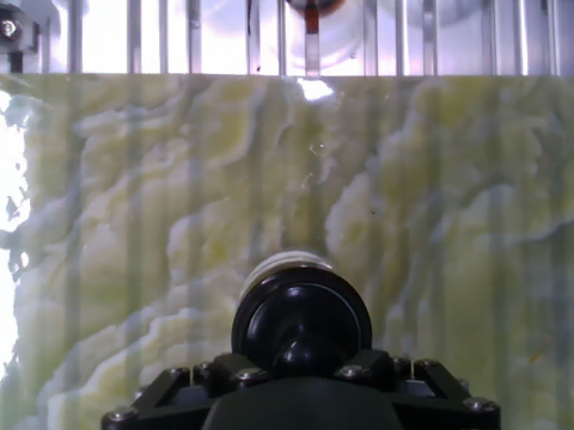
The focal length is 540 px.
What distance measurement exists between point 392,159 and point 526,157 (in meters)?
0.09

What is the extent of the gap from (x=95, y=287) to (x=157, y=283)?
41 mm

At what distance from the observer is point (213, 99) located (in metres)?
0.36

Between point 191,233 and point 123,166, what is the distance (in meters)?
0.06

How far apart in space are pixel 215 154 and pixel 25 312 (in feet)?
0.53

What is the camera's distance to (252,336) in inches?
8.19

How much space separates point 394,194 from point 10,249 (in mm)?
256

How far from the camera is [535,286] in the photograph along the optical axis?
13.84 inches

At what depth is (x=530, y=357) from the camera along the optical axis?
1.148ft

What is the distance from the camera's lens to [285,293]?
0.21m

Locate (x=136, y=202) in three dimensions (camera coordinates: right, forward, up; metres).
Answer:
(-0.099, 0.364, 0.008)

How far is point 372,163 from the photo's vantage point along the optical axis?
0.36 m

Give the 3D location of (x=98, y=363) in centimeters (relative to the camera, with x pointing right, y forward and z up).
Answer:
(-12.2, 36.0, -9.7)

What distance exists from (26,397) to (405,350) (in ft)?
0.82

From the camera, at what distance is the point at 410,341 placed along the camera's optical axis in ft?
1.16

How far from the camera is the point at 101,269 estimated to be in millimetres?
363

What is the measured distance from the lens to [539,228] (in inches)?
13.90

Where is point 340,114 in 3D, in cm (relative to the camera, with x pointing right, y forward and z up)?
(3.6, 36.1, 6.8)
